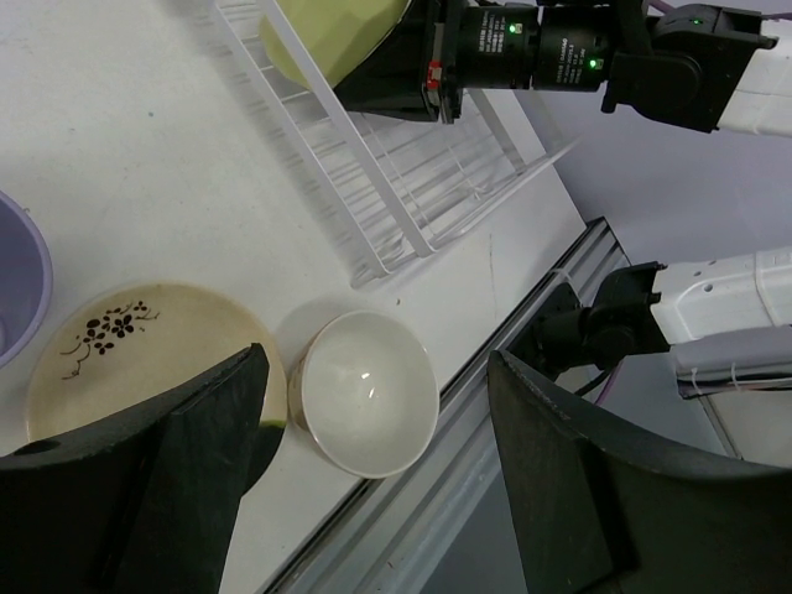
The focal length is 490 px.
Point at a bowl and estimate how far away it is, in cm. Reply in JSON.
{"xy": [364, 395], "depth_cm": 40.7}
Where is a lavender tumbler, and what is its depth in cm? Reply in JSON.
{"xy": [26, 266], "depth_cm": 21.1}
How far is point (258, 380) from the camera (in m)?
0.14
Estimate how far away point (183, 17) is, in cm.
39.0
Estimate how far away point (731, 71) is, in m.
0.29
